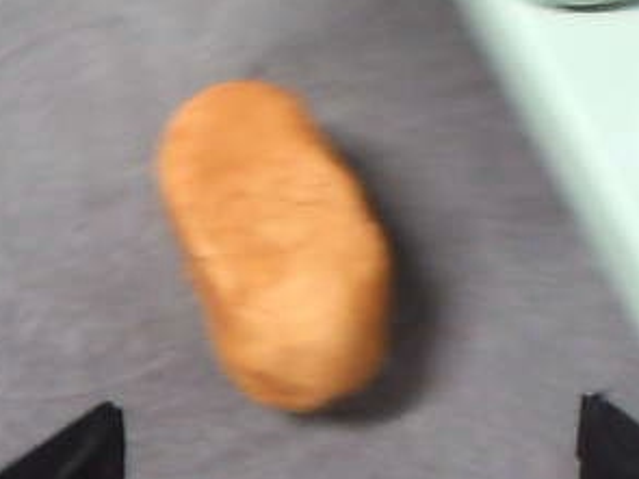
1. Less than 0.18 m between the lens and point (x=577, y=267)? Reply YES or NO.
NO
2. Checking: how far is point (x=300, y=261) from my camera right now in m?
around 0.242 m
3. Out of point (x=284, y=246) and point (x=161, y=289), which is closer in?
point (x=284, y=246)
